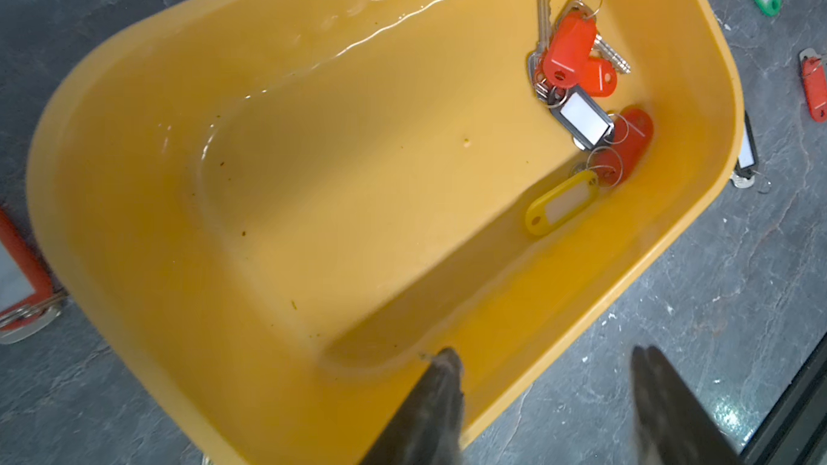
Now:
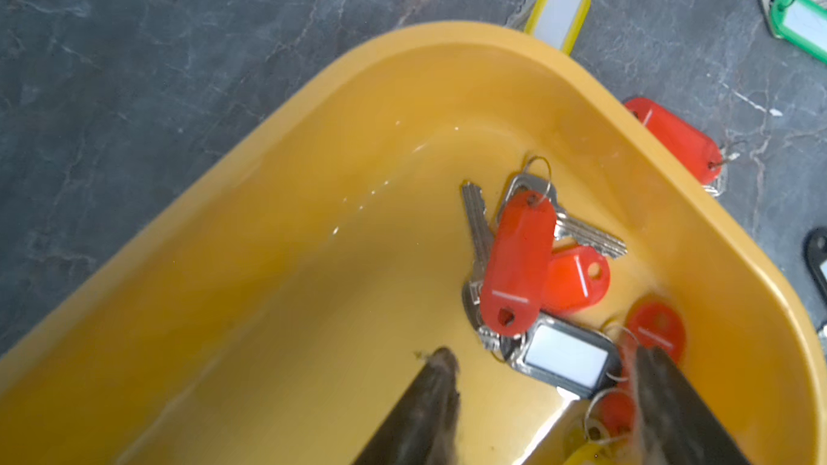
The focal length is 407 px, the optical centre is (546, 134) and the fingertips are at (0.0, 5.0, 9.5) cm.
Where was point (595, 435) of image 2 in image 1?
[591, 171]
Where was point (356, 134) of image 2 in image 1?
out of view
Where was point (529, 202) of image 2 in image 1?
[582, 16]
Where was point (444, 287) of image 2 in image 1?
[515, 53]
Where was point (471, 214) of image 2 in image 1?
[541, 13]
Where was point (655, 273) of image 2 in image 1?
[644, 91]
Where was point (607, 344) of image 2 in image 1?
[609, 121]
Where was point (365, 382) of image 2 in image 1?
[456, 92]
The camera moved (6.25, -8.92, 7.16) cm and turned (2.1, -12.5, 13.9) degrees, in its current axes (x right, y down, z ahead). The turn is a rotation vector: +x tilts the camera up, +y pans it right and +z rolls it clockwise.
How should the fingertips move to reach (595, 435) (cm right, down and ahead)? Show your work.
In image 1: (591, 171)
Lens distortion: small
Corrected for the turn = (591, 171) rotated by (-2.1, 12.5, -13.9) degrees = (694, 165)
Parallax in y = 165 - 435 = -270 px
Pixels from centre = 165 - 134 = 31 px
Depth = (focal length × move down - pixels from centre × move ahead) / parallax = (407 × (-8.92) - 31 × 7.16) / (-270) = (-3630.44 - 221.96) / (-270) = -3852.4 / (-270) = 14.3 cm
Right of the camera ≈ 1.7 cm
Down from the camera ≈ 9.9 cm
Offset = (right, down, depth) - fingertips = (1.7, 9.9, 14.3) - (0.0, 5.0, 9.5) = (1.7, 4.9, 4.8) cm
Between the fingers? no
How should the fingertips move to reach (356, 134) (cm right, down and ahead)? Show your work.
In image 1: out of view, so can't triangulate
Depth ≈ 12.1 cm
Right of the camera = (x - centre x) × depth / focal length = (356 - 546) × 12.1 / 407 = -5.6 cm
Down from the camera = (y - centre y) × depth / focal length = (134 - 134) × 12.1 / 407 = 0.0 cm
Offset = (right, down, depth) - fingertips = (-5.6, 0.0, 12.1) - (0.0, 5.0, 9.5) = (-5.6, -5.0, 2.6) cm
Between the fingers? no
